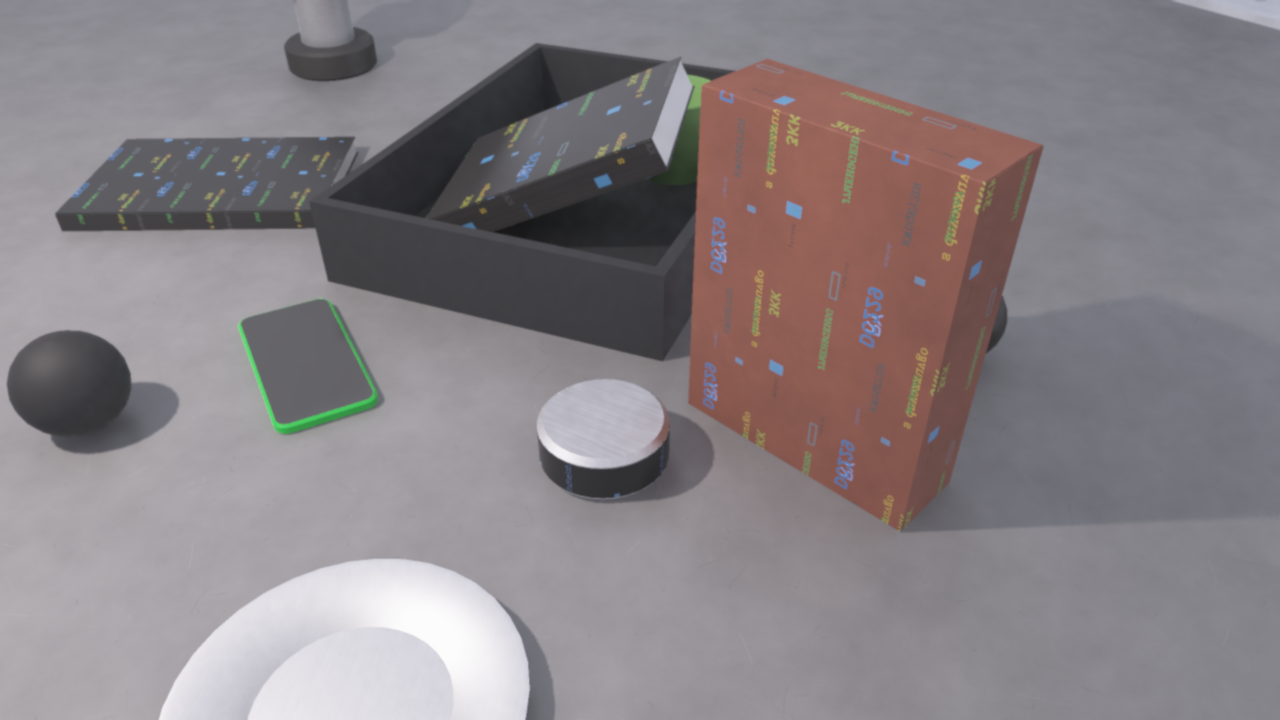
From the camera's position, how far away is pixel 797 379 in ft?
1.880

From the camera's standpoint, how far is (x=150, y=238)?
2.780ft

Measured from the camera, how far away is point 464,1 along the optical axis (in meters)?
1.408

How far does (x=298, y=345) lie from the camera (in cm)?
70.5

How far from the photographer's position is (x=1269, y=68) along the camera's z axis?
1.190m

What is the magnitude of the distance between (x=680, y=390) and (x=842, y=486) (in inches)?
5.66

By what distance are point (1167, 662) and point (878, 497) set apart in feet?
0.559

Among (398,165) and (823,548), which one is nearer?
(823,548)

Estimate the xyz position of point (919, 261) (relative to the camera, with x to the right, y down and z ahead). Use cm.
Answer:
(14.0, -4.9, 47.2)

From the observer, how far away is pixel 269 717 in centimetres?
46.6

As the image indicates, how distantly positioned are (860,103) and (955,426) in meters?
0.197

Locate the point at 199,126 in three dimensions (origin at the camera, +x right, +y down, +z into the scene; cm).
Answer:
(-48.8, -25.9, 104.3)

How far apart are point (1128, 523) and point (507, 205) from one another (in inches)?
20.17

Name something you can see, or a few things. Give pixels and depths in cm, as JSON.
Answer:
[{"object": "can", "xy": [603, 439], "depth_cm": 58.2}, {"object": "book", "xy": [570, 152], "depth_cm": 77.5}]

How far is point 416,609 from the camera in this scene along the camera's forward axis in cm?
51.1

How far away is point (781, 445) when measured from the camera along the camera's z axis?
0.611 meters

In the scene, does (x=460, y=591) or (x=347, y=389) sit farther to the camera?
(x=347, y=389)

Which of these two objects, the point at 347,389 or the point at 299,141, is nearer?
the point at 347,389
